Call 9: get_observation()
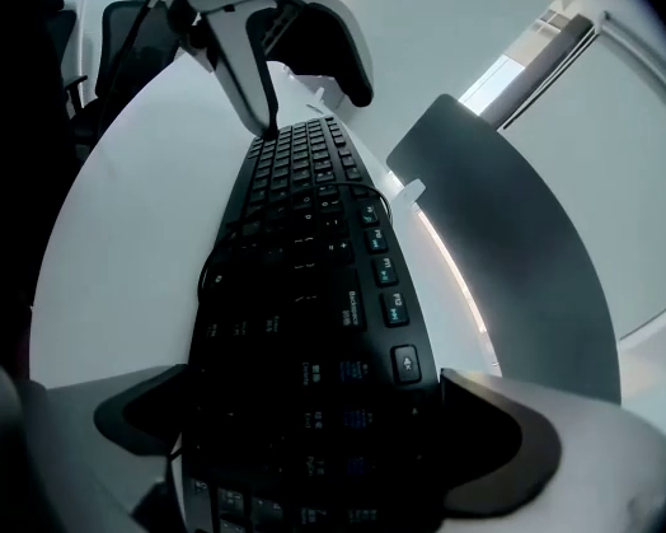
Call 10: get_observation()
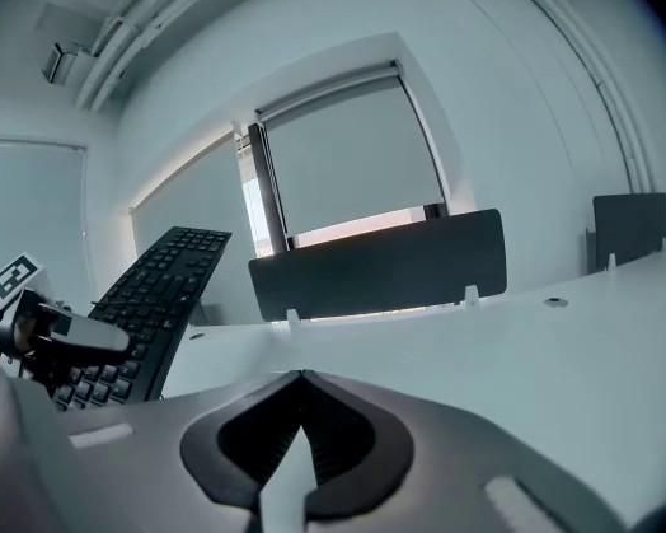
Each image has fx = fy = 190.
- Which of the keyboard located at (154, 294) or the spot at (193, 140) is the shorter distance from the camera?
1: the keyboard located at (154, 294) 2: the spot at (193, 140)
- 1
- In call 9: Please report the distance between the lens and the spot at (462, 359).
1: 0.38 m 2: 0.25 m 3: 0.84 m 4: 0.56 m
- 2
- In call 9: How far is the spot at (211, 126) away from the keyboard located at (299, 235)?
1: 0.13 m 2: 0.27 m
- 2
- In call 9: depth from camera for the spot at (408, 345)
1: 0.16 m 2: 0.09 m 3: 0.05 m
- 2
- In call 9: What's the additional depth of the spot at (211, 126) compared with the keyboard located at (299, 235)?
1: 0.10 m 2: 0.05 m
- 1
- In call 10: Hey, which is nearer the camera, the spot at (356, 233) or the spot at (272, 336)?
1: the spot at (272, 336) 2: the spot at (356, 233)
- 1
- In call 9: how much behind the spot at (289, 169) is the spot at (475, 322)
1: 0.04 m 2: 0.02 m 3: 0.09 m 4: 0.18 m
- 4
